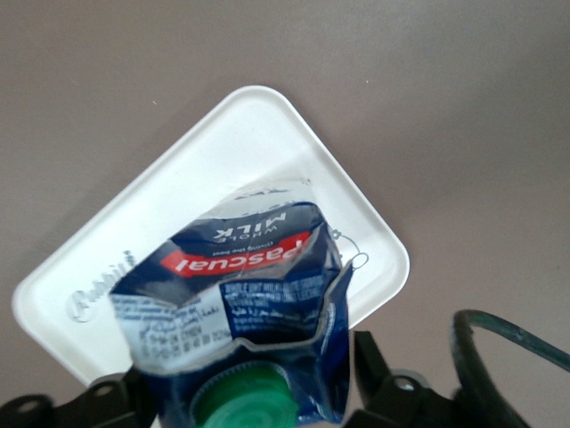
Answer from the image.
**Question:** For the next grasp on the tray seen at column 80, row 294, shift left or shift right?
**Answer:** left

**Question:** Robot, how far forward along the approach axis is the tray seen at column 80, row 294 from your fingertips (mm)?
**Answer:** approximately 132 millimeters

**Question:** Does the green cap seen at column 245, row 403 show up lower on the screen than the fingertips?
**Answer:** yes

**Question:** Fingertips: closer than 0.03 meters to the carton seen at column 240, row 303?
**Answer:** no

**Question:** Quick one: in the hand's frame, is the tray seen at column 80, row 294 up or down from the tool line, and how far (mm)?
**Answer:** 24 millimeters down

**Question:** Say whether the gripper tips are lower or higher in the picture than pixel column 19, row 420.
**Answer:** higher

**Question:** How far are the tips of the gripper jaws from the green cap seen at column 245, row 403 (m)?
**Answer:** approximately 0.066 meters

